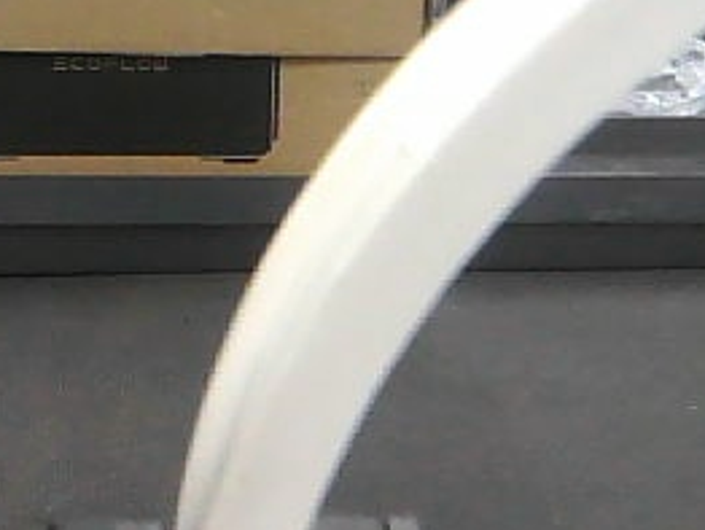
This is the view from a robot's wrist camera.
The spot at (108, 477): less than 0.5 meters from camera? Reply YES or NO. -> NO.
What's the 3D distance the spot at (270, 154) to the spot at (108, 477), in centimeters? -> The spot at (270, 154) and the spot at (108, 477) are 33.1 centimeters apart.
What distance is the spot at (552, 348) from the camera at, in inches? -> The z-distance from the camera to the spot at (552, 348) is 35.9 inches.
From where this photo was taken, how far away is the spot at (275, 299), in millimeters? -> The spot at (275, 299) sits 91 millimeters from the camera.
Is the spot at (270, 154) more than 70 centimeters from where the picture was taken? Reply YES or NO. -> YES.
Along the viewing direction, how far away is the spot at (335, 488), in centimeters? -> Seen from the camera, the spot at (335, 488) lies at a depth of 72.2 centimeters.
